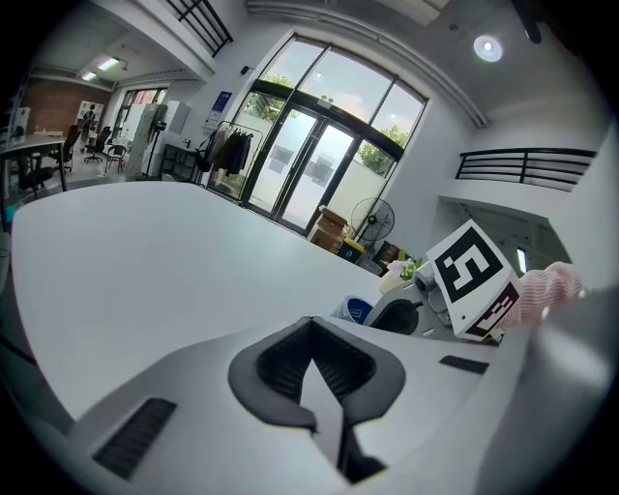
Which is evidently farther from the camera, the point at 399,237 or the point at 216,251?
the point at 399,237

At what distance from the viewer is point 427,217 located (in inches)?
106.49

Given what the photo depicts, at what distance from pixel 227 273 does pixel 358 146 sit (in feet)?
10.819

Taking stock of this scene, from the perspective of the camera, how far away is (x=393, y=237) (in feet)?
9.482

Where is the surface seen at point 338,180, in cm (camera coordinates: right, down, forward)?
(56.7, -135.1, 279.4)

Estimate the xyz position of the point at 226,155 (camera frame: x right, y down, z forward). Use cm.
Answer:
(-144.1, -158.9, 209.1)

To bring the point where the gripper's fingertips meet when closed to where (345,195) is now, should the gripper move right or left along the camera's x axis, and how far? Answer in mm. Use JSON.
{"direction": "right", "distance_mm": 735}

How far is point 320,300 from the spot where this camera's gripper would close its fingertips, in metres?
0.186

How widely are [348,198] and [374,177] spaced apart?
729 mm

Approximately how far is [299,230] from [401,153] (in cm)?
280.1

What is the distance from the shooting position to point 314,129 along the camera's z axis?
96.06 inches

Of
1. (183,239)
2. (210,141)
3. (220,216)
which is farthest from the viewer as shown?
(210,141)

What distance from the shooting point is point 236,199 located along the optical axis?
2926 mm

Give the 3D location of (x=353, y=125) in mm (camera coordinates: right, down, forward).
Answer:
(861, -2417, 2349)

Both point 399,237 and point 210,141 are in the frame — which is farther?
point 399,237

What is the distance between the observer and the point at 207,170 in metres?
2.344

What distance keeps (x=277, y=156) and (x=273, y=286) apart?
3111 mm

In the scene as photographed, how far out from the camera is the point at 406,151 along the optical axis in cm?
237.3

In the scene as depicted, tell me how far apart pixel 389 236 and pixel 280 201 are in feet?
7.904

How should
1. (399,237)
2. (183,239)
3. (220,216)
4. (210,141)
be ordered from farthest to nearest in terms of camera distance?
(399,237), (210,141), (220,216), (183,239)

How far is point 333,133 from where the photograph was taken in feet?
8.139

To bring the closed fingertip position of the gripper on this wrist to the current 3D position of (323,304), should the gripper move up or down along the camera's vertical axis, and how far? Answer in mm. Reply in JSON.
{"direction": "down", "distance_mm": 62}

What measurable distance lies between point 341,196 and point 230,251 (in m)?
2.968

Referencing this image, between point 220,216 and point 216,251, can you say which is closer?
point 216,251

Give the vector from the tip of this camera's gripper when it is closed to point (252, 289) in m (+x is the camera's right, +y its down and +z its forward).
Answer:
(-0.101, 0.016, 0.113)

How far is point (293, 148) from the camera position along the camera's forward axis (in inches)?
101.84

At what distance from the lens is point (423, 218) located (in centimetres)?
271.9
